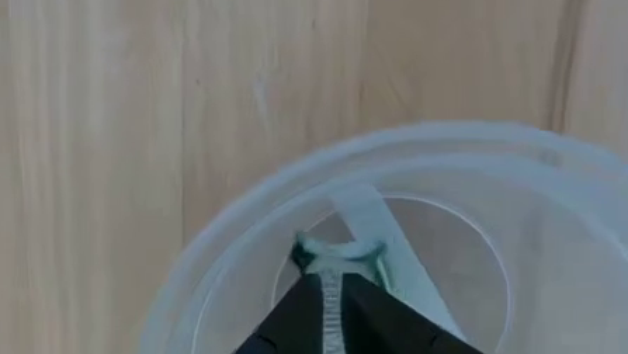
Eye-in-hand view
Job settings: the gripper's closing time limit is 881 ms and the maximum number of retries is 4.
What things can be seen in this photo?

A translucent plastic container, a pale strip, a small whitish and dark green item, black gripper fingers, a wooden surface

Looking at this photo, what's the depth of the point at <370, 238> (centimetres)? Just the number.

12.0

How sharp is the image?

Rather soft and blurry

depth of pixel <30, 127>
Answer in centimetres. Just the number.

12.1

What's the length of the vector from pixel <278, 243> to the point at <370, 238> (centimetres)? Just the number.

2.4

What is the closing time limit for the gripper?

The gripper's closing time limit is 881 ms.

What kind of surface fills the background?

It is a light brown wooden surface with visible grain.

